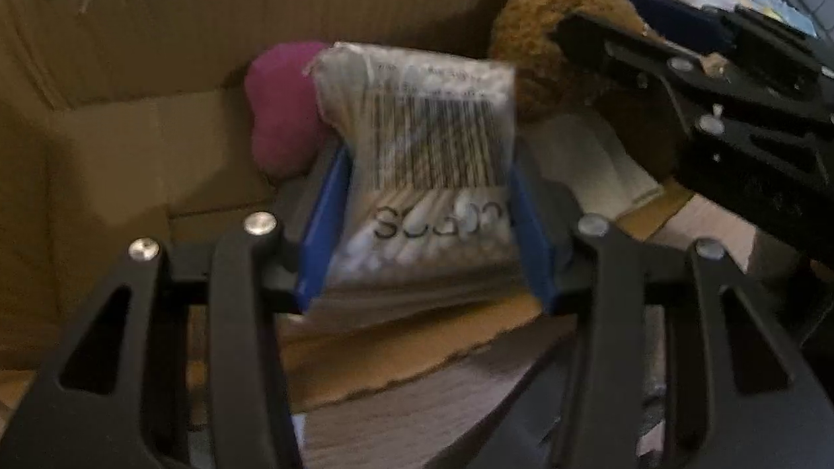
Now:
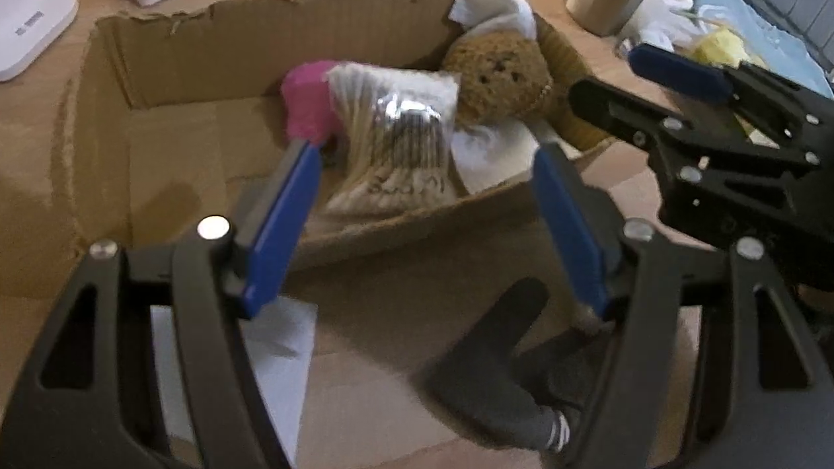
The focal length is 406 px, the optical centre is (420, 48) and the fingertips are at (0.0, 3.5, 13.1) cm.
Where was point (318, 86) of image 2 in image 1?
[296, 79]
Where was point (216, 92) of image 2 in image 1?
[162, 86]
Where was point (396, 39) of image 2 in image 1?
[410, 14]
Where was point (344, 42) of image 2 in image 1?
[336, 16]
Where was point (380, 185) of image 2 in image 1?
[399, 224]
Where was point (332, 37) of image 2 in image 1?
[320, 10]
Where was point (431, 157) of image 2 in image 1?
[484, 175]
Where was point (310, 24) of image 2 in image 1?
out of view
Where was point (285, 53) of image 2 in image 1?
[252, 32]
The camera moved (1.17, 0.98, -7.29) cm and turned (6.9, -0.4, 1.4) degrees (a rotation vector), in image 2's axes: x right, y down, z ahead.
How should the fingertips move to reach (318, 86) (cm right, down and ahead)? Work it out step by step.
Same point in image 1: (296, 79)
Lens distortion: small
With the camera's turn undone = (296, 79) rotated by (-6.9, 0.4, -1.4) degrees = (298, 132)
Parallax in y = 132 - 86 = 46 px
Pixels from centre = 132 - 48 = 84 px
Depth = (focal length * move down - pixels from centre * move ahead) / parallax = (406 * 0.98 - 84 * (-7.29)) / 46 = (397.88 - (-612.36)) / 46 = 1010.24 / 46 = 22.0 cm
Right of the camera: about -5.7 cm
Down from the camera: about 2.1 cm
From the fingertips = (right, down, depth) - fingertips = (-5.7, 2.1, 22.0) - (0.0, 3.5, 13.1) = (-5.7, -1.4, 8.9) cm
Would the fingertips close on that exact spot? no
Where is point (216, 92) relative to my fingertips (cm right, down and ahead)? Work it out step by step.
Same point in image 1: (162, 86)
Lens distortion: too large to triangulate
Depth: about 21.3 cm
Right of the camera: about -11.8 cm
Down from the camera: about 2.6 cm
From the fingertips = (right, down, depth) - fingertips = (-11.8, 2.6, 21.3) - (0.0, 3.5, 13.1) = (-11.8, -0.9, 8.2) cm
Would the fingertips close on that exact spot? no
